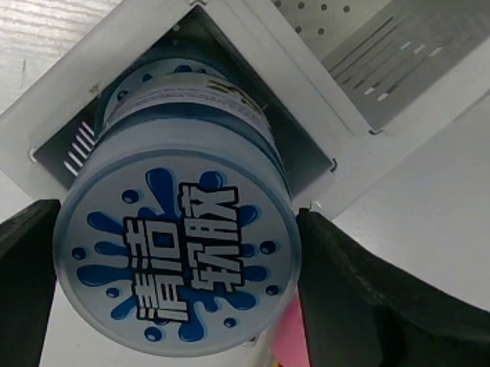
### Forward distance along the gripper's axis, fingertips to the white box @ (119, 42)? I need it in mm. A rough figure will do.
55

### How far should you strafe to line up with the white box @ (119, 42)? I need it in mm. A rough figure will do. Use signs: + is right.
-20

### From the tips of the fingers, how far is it to the cleaning gel jar @ (176, 261)? I need it in mm. A rough figure will do.
23

